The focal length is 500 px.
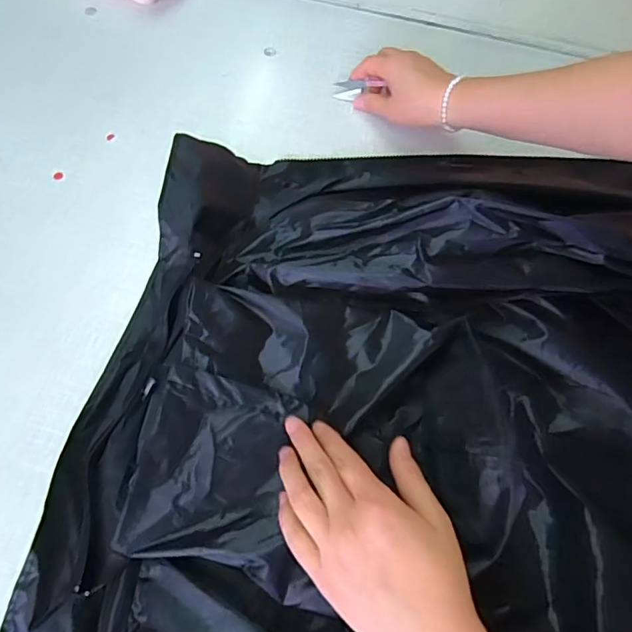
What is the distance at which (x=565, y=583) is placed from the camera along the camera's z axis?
0.383m

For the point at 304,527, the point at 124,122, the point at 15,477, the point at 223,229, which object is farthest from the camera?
the point at 124,122

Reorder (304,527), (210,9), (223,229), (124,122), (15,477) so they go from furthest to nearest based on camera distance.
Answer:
(210,9)
(124,122)
(223,229)
(15,477)
(304,527)

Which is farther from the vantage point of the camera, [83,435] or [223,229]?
[223,229]

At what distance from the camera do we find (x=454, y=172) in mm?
490

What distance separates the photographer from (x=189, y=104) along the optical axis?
1.657 ft

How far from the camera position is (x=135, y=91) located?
0.498 metres

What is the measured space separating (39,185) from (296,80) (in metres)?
0.293

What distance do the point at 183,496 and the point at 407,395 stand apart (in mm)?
186

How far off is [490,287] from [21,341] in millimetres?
383

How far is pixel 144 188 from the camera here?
463 millimetres

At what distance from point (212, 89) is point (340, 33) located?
0.177 metres

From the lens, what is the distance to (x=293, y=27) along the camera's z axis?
567 millimetres

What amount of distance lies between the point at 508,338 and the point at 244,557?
0.267 metres

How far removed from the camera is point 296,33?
562 mm

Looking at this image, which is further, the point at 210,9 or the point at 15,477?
the point at 210,9

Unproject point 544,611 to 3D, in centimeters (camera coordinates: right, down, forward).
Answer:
(15.4, 20.0, 37.7)

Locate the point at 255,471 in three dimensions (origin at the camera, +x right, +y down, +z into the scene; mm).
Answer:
(-44, 108, 360)

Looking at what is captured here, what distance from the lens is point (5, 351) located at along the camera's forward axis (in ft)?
1.278

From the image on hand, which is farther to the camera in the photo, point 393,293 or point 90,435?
point 393,293

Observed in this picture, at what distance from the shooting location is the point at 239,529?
1.115 ft

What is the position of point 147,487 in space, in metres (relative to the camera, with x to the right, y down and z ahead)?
(-0.115, 0.114, 0.339)

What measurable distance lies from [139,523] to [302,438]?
0.120m
